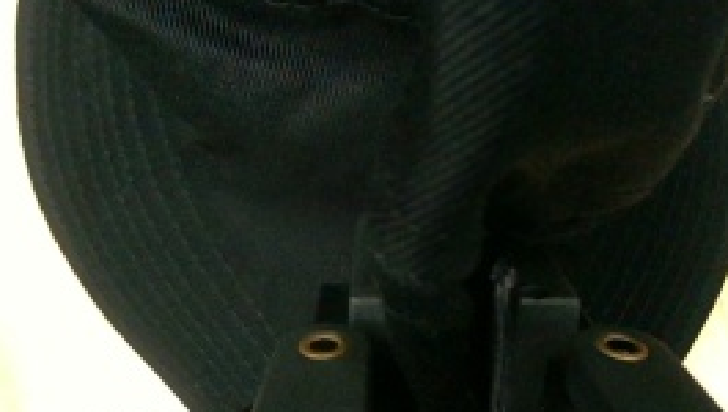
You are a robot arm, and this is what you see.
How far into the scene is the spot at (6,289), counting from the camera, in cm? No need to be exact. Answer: 38 cm
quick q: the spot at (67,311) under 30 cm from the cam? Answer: No
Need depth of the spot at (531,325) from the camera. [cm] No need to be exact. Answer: 8 cm
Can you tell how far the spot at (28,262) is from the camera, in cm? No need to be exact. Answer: 38 cm
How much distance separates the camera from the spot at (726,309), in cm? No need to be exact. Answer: 36 cm
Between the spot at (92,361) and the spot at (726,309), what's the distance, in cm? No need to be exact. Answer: 39 cm
